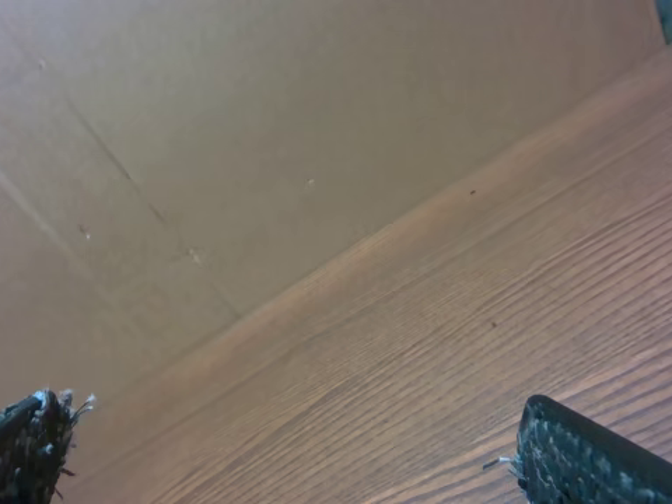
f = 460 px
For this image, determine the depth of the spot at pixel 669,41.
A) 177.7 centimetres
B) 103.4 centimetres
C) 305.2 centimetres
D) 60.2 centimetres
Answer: D
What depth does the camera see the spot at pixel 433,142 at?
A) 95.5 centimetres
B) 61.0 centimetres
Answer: B
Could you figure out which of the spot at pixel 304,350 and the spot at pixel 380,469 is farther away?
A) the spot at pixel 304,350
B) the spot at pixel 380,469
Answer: A
